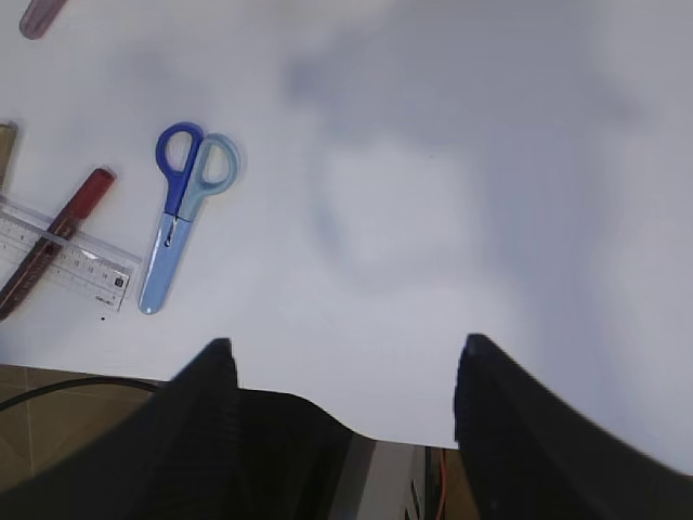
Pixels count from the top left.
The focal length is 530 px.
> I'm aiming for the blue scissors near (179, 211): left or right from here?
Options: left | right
left
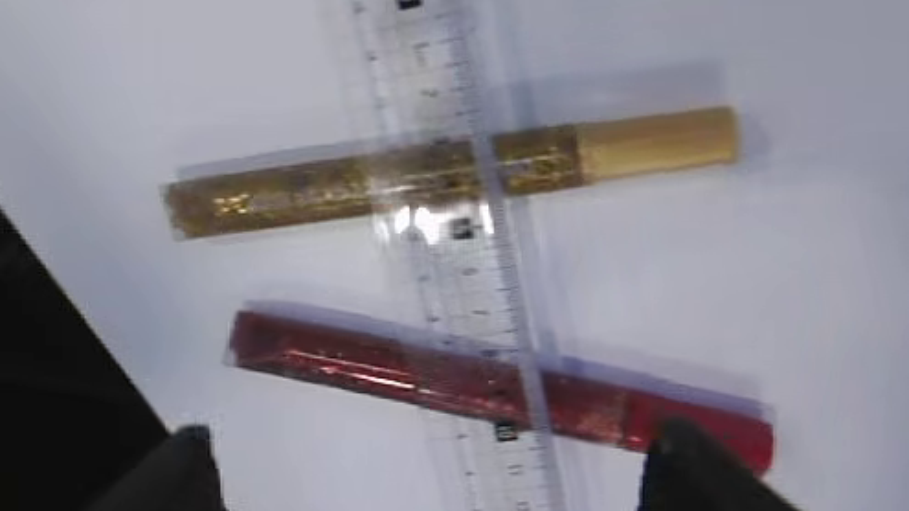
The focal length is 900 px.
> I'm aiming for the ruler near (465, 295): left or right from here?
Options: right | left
right
